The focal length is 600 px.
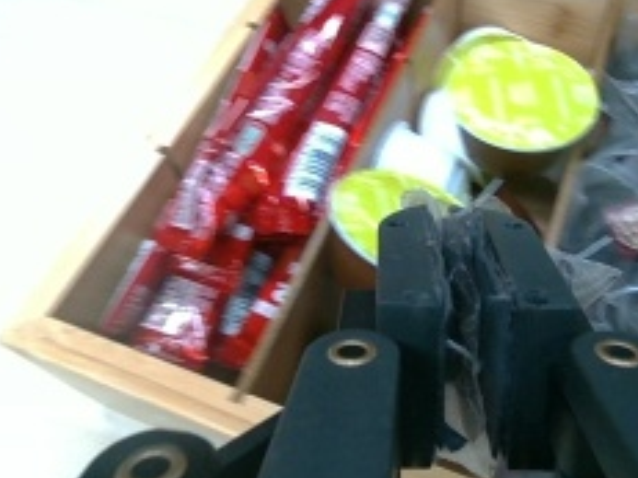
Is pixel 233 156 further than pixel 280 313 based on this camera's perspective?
Yes

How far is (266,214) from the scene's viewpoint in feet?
0.696

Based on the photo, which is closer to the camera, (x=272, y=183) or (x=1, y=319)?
(x=272, y=183)

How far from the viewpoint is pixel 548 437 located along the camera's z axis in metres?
0.079

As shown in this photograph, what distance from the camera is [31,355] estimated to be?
0.626ft

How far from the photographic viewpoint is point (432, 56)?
10.10 inches

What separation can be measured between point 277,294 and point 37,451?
0.389ft

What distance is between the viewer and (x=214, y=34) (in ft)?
1.204

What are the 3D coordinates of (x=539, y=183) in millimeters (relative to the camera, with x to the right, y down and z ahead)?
(81, -20, 210)

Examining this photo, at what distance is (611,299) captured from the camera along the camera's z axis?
201mm

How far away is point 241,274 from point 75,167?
0.152m

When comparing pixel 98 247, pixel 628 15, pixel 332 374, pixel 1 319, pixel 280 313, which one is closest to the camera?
pixel 332 374

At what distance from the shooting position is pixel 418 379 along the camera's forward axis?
0.080 m

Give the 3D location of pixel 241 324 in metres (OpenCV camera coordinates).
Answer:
(-0.027, 0.030, 0.222)

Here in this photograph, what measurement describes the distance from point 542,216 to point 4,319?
237 millimetres

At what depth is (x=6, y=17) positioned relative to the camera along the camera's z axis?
40.1 centimetres

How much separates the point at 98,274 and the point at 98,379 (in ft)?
0.131

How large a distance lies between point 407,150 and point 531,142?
0.169ft

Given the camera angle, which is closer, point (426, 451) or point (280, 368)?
point (426, 451)

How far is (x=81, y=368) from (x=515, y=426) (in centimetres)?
14.3

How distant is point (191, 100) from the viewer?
235 millimetres

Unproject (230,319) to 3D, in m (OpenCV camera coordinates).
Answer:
(-0.031, 0.029, 0.224)

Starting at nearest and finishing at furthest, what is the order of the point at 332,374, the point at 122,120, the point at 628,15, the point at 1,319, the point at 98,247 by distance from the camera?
the point at 332,374, the point at 98,247, the point at 628,15, the point at 1,319, the point at 122,120
